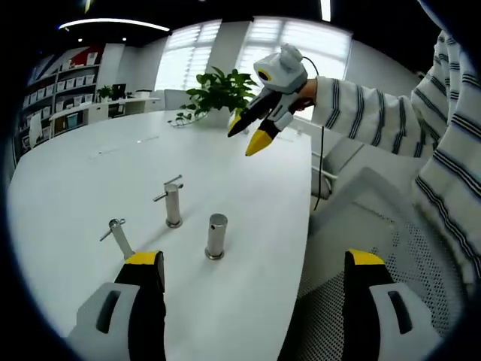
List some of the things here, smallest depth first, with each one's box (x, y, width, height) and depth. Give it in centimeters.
metal cylinder: [205, 214, 23, 45], 16.0 cm
metal cylinder: [165, 184, 17, 44], 20.7 cm
green potted plant: [176, 66, 80, 62], 76.4 cm

